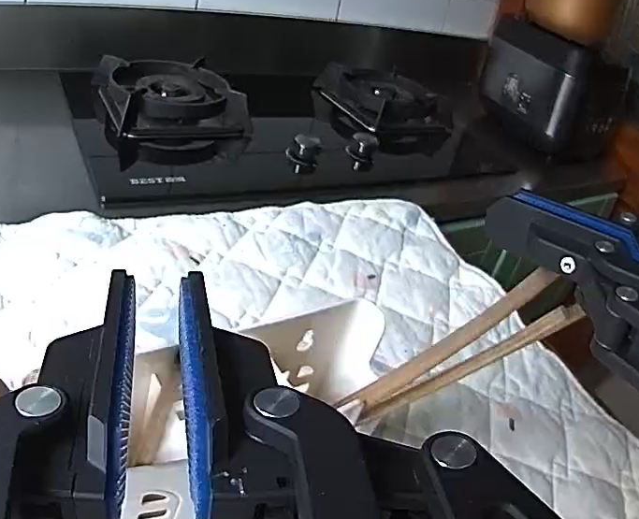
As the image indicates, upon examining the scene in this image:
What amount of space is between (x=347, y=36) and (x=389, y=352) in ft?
2.859

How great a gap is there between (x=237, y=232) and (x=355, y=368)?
29.8 centimetres

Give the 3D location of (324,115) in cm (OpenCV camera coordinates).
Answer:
(1.2, -25.9, 103.1)

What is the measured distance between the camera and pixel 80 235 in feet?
1.707

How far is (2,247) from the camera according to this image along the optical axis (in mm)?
476

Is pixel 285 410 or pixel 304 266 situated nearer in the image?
pixel 285 410

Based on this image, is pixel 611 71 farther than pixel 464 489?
Yes

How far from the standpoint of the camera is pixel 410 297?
0.589 m

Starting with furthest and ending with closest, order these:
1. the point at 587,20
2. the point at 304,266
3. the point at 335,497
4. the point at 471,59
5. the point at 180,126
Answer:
the point at 471,59 → the point at 587,20 → the point at 180,126 → the point at 304,266 → the point at 335,497

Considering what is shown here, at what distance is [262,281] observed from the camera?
0.549m

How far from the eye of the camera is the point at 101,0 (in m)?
0.899

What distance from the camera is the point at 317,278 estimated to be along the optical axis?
0.577 metres

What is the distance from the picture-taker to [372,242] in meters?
0.654

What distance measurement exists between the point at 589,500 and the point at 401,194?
532 mm

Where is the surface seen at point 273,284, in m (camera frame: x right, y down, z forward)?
(-0.043, 0.024, 0.551)

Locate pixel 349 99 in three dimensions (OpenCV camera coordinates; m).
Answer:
(0.060, -0.284, 1.019)

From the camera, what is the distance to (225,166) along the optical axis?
770mm

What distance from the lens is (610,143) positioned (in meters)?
1.205

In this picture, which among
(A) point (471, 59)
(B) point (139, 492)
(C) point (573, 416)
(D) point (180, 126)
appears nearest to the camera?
(B) point (139, 492)

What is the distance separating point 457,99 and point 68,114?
0.880m

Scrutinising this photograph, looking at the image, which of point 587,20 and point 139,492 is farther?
point 587,20

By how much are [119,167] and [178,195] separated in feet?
0.305

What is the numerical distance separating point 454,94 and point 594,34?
391 mm
